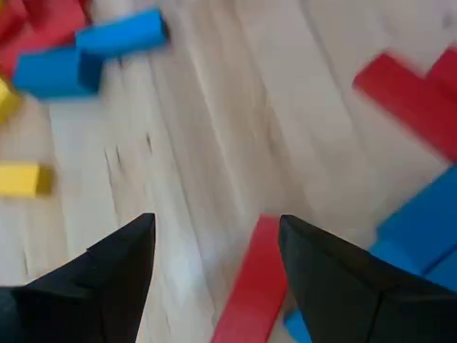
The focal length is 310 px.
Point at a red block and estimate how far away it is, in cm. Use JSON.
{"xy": [255, 301], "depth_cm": 18.4}
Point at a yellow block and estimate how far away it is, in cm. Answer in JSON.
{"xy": [11, 180], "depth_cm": 24.2}
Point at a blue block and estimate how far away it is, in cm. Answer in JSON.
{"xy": [136, 33], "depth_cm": 24.2}
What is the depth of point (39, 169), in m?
0.239
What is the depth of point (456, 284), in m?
0.155
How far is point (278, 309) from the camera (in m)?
0.181
